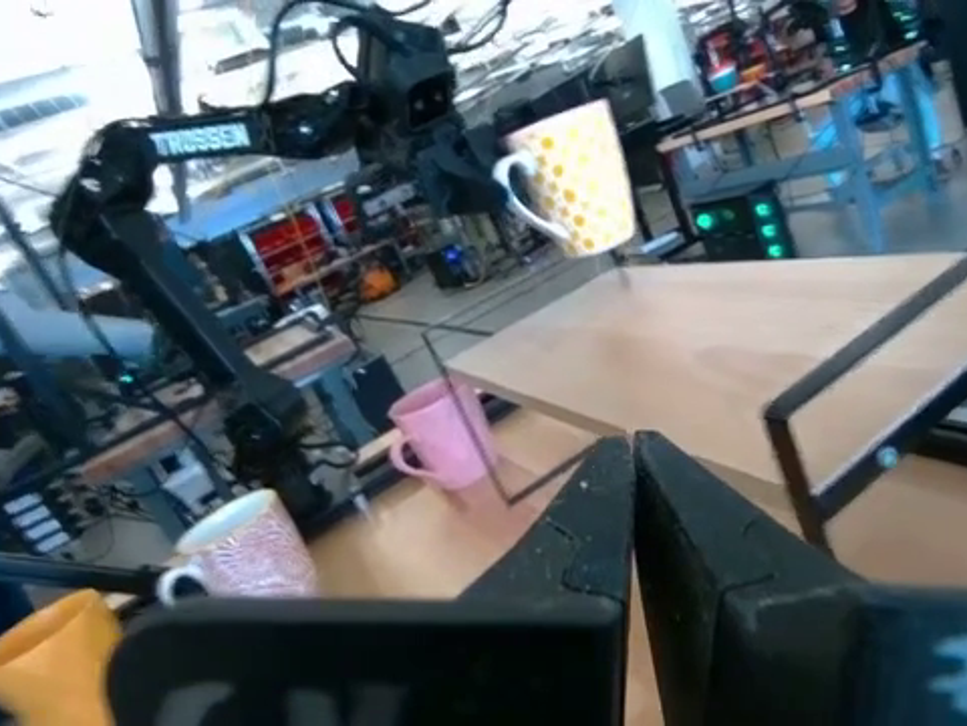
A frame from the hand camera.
What's the distance between the gripper's fingertips and the mug near x=575, y=174 (metres)? No need to be exact. Number only.

0.43

